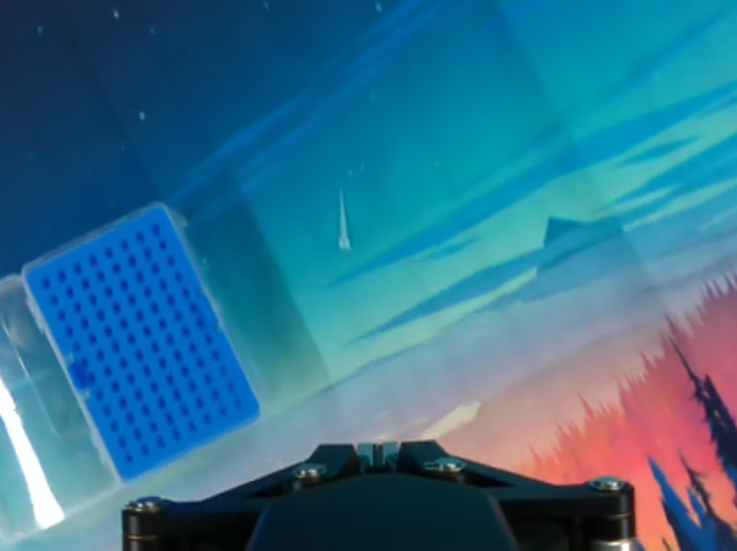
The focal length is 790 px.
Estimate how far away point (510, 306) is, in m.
0.443
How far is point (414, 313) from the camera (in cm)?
44.4
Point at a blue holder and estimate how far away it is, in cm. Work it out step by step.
Pixel: (118, 294)
Endpoints: (90, 234), (194, 449)
Apparent size = sqrt((194 - 90)^2 + (449 - 234)^2) = 239 px
Real size: about 12.4 cm
Depth = focal length * real size / apparent size = 790 * 12.4 / 239 = 41.0 cm
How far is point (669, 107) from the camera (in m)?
0.444
